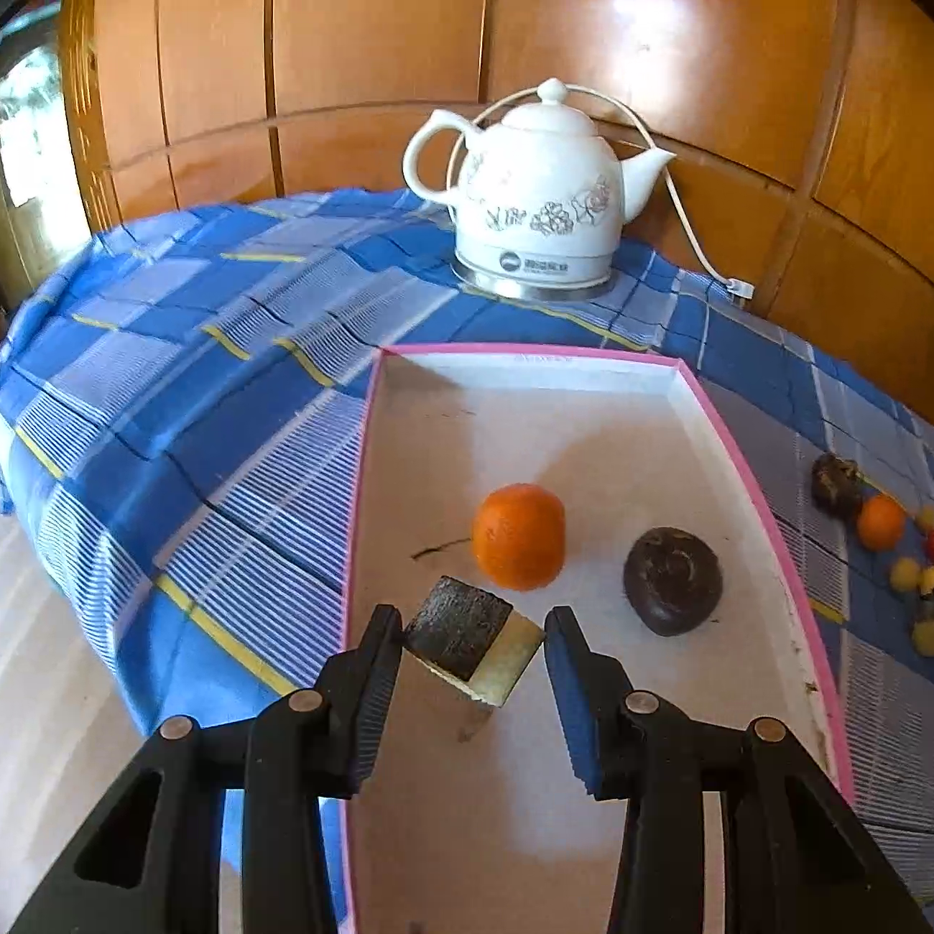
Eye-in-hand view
If the photo were mistakenly rotated 180 degrees and then flipped top-to-bottom, which side of centre would the dark round fruit at (672, 575) be on, right or left? Answer: left
Cutting the print down the middle and keeping only the left piece, would you still have most of the dark round fruit at (672, 575)? Answer: no
Using a heat-style depth colormap where near is light and far is dark, would the dark round fruit at (672, 575) or the white teapot be the darker patch? Answer the dark round fruit at (672, 575) or the white teapot. Answer: the white teapot
